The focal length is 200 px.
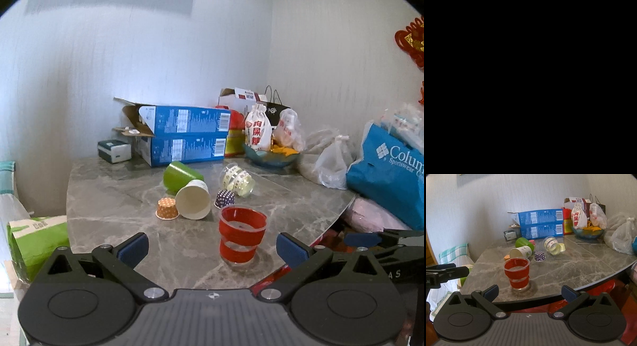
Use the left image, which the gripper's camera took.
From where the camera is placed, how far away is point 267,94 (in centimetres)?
108.5

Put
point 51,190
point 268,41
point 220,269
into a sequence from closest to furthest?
point 220,269 → point 51,190 → point 268,41

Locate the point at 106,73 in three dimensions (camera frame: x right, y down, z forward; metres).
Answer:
(-0.420, -0.458, 0.608)

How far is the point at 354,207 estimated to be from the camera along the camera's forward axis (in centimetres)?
57.6

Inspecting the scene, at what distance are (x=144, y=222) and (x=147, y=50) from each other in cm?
73.1

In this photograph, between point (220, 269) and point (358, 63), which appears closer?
point (220, 269)

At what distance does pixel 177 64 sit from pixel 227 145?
1.480 ft

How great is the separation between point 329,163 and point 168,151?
23.21 inches

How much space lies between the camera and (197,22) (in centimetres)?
71.2

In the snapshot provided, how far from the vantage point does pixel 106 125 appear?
70.1 cm

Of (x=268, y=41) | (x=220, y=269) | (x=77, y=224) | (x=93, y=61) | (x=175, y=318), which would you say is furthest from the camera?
(x=268, y=41)

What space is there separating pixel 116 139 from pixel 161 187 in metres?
0.418

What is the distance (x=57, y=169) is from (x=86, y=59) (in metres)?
0.457

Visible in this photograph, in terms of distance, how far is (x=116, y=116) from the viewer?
71.1 cm

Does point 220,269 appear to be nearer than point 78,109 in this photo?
Yes

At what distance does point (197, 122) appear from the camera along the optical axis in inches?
26.19

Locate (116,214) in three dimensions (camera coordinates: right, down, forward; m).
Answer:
(-0.198, 0.053, 0.372)

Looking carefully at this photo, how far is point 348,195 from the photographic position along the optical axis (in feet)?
1.925

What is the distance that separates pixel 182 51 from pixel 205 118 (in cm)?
40.7

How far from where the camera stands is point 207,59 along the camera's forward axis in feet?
2.767

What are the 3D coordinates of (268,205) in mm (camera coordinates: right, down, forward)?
(142, 41, 478)

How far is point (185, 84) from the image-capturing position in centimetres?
84.0

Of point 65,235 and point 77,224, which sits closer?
point 77,224
